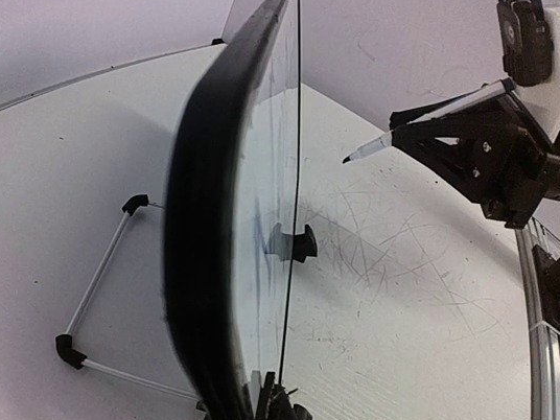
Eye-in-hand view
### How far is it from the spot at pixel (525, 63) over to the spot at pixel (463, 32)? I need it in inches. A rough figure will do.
I'd say 18 inches.

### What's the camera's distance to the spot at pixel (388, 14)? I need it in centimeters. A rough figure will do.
About 58 centimeters from the camera.

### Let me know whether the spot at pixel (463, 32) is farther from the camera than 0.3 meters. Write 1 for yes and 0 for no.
1

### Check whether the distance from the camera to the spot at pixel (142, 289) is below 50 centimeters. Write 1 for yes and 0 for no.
1

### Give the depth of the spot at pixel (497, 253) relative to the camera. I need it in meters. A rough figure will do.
Around 0.50 meters.

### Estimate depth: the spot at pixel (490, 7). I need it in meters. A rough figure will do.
Looks like 0.48 meters.

